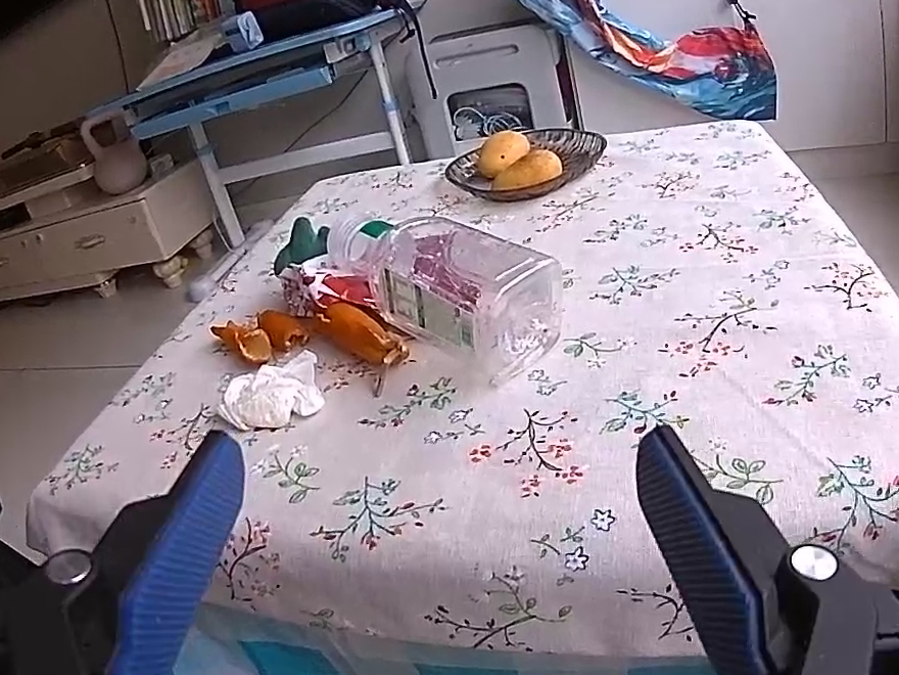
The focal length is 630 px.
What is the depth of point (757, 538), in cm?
7.7
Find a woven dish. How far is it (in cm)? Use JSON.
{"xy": [579, 158], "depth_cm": 59.1}
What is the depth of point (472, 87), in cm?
145.9
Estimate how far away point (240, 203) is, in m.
1.96
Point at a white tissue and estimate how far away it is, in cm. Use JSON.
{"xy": [267, 398], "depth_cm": 33.2}
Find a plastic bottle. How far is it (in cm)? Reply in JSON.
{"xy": [482, 297], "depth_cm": 30.3}
